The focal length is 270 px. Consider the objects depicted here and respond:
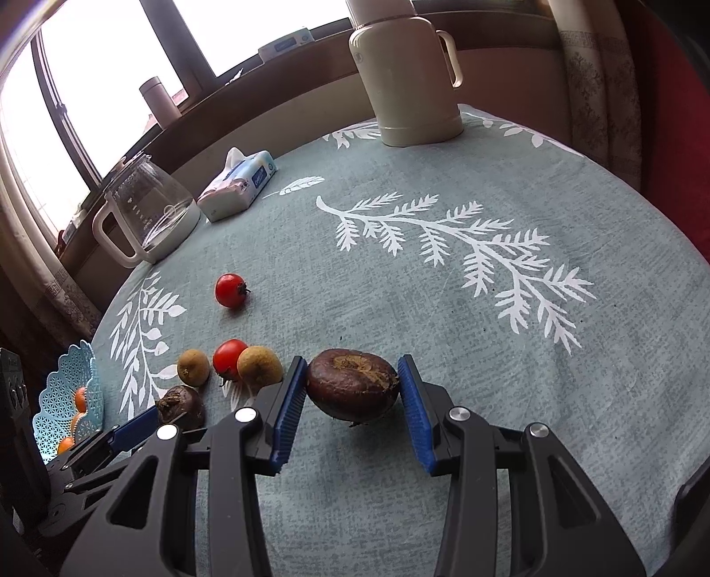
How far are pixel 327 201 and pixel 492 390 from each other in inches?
9.26

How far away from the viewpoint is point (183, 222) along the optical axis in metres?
0.42

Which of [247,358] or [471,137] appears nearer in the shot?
[247,358]

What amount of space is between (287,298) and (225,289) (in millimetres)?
58

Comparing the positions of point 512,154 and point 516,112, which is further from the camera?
point 516,112

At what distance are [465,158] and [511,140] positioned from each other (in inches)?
2.89

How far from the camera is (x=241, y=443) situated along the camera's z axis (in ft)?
0.20

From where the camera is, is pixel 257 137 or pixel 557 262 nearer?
pixel 557 262

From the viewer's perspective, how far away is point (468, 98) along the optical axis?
0.51 metres

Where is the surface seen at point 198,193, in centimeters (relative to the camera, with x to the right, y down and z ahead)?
(-40.6, -26.3, 60.4)

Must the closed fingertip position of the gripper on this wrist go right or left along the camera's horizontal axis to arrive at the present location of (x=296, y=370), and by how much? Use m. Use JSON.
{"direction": "left", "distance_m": 0.024}

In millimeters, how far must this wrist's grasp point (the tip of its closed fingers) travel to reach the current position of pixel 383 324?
38

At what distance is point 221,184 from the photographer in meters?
0.36

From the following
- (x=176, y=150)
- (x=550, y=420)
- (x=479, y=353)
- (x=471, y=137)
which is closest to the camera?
(x=550, y=420)

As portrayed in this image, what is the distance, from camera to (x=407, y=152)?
29.7cm

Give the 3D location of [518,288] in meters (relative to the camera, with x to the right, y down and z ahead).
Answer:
(0.095, -0.003, 0.137)

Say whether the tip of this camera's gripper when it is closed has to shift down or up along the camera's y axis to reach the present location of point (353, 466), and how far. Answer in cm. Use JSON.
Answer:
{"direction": "down", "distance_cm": 4.4}

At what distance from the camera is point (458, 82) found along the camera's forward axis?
0.966 feet

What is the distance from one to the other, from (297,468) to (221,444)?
0.07 meters

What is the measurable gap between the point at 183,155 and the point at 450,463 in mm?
770

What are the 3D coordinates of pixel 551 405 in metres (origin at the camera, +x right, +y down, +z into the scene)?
(0.090, 0.051, 0.092)

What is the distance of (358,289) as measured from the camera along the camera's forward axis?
7.20 inches

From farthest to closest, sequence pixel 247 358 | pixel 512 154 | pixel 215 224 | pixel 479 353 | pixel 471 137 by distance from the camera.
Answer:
pixel 215 224 > pixel 471 137 > pixel 512 154 > pixel 247 358 > pixel 479 353

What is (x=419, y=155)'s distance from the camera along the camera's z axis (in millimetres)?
283

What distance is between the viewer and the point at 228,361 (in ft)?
0.52

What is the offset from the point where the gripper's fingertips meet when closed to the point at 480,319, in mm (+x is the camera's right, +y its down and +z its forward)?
(68, -23, 7)

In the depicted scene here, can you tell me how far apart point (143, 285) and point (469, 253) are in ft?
1.52
